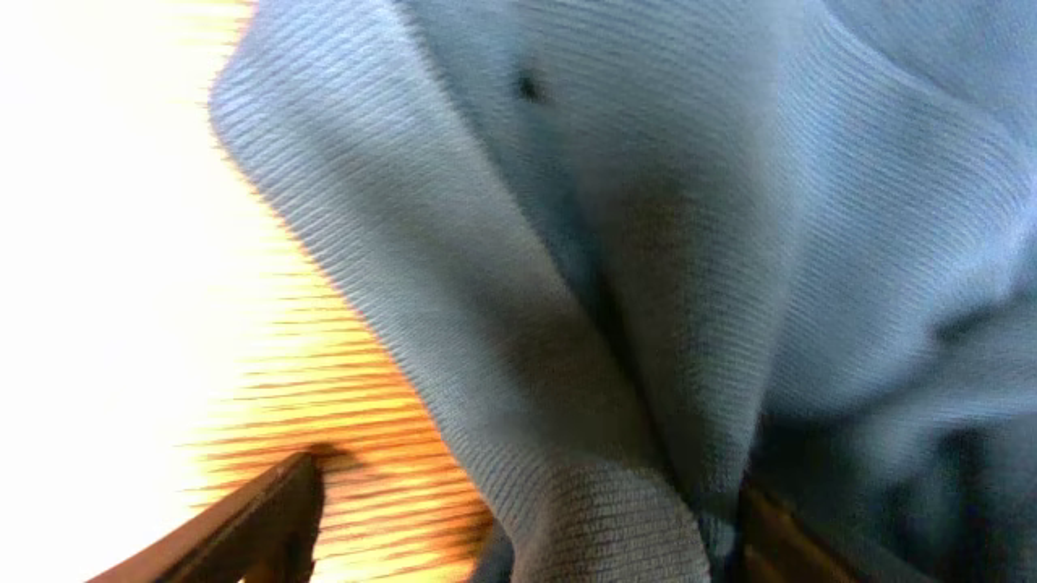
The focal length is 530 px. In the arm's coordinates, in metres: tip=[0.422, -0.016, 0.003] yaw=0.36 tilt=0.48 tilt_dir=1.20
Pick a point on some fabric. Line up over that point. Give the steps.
Fabric: pixel (660, 211)
Where the gripper would land: (514, 478)
Error right in the image ≈ 0.015 m
Error up in the image ≈ 0.048 m
Image right, in the arm's axes = (cos(yaw), sin(yaw)) = (cos(0.36), sin(0.36)) = (0.936, 0.352)
Image up, in the arm's axes = (-sin(yaw), cos(yaw)) = (-0.352, 0.936)
Move = error right × image right + error up × image up = 0.015 × (0.936, 0.352) + 0.048 × (-0.352, 0.936) = (-0.003, 0.050) m
New position = tip + move = (0.422, -0.016) + (-0.003, 0.050) = (0.419, 0.034) m
Length of the move = √((-0.003)² + 0.050²) = 0.050 m
Lined up to begin with (within 0.02 m)? 0.050 ≥ 0.02, so no
